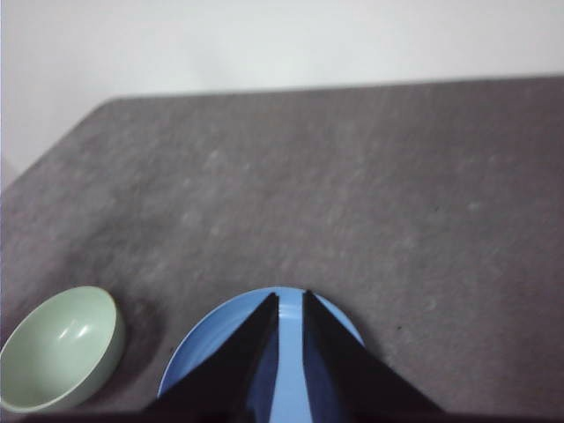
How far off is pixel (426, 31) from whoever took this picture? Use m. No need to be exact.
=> 0.62 meters
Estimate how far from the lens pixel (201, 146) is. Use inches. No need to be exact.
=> 28 inches
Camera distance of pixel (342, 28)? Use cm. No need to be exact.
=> 66 centimeters
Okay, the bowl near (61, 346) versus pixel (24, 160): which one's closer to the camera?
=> the bowl near (61, 346)
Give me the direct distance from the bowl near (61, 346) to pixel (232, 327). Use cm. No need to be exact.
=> 22 centimeters
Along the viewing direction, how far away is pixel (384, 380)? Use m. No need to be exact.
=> 0.07 meters
